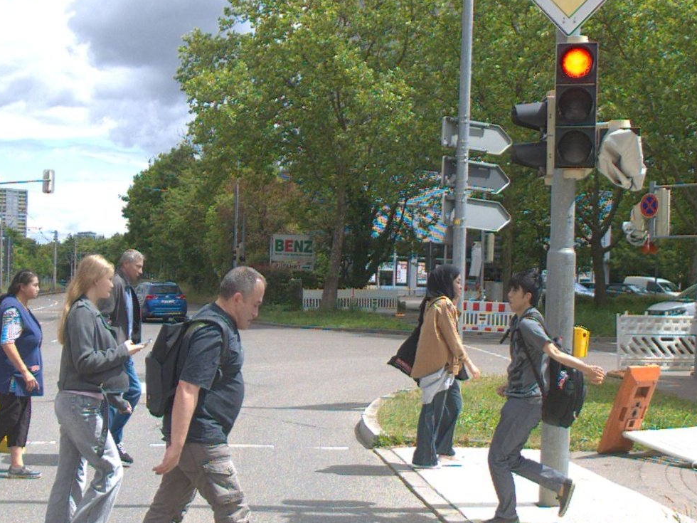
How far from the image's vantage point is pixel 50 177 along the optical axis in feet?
171

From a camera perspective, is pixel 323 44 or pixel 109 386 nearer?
pixel 109 386

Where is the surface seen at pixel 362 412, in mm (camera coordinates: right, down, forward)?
(167, 1742, 13980)

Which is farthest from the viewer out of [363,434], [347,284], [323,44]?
[347,284]

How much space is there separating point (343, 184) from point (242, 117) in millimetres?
4996

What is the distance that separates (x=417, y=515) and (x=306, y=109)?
4002 centimetres

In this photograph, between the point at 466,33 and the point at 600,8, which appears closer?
the point at 600,8

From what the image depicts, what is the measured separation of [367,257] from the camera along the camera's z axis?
179 ft

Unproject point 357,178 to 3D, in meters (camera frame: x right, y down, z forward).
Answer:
(0.32, -3.23, 46.90)

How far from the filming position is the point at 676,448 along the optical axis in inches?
417

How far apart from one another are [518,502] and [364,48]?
39179 mm

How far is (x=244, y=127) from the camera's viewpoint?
45.9m

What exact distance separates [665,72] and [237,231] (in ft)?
80.0

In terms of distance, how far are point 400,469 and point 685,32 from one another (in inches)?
1069

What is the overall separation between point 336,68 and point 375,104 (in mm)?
6327

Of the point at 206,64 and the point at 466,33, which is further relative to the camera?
the point at 206,64

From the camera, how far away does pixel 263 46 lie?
46.0 m

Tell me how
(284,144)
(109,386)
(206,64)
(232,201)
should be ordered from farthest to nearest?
(232,201)
(284,144)
(206,64)
(109,386)

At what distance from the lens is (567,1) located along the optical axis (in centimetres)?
804

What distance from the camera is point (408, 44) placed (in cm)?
4551

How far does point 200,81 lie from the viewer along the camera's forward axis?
40748mm

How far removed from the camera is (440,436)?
31.8 feet

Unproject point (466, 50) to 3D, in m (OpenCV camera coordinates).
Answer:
(1.42, -2.45, 14.22)
